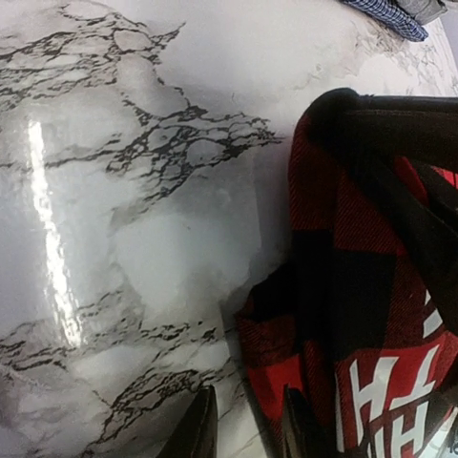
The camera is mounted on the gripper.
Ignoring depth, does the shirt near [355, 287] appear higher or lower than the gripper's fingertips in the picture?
higher

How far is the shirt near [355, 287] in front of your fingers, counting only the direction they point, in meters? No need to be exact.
0.02

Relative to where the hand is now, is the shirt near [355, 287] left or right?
right

